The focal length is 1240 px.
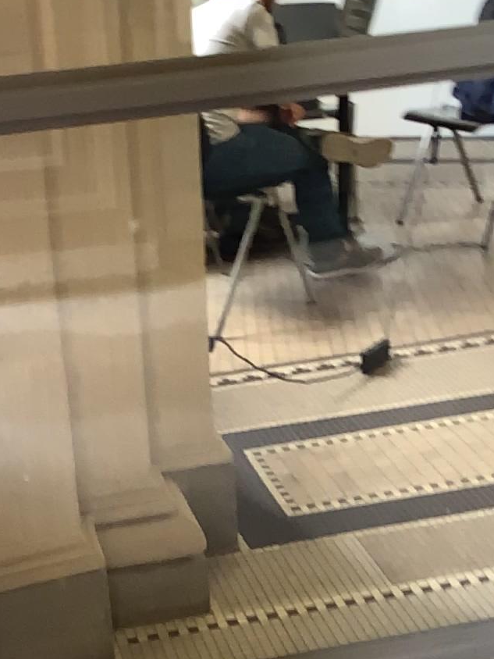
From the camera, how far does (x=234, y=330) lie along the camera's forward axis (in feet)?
13.4

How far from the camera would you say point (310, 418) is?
11.5ft

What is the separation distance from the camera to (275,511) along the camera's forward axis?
2940 mm

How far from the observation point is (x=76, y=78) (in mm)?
1893

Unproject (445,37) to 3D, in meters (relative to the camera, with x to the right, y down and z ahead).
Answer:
(0.31, -0.45, 2.02)

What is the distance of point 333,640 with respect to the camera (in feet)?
8.00

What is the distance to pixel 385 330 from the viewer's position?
410cm

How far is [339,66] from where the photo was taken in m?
1.91

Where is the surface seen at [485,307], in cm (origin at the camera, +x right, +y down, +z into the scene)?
(80, -7, 428)

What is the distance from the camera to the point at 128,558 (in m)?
2.49

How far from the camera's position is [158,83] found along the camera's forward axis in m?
1.91

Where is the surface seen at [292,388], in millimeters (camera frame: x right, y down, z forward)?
(134, 176, 3679)
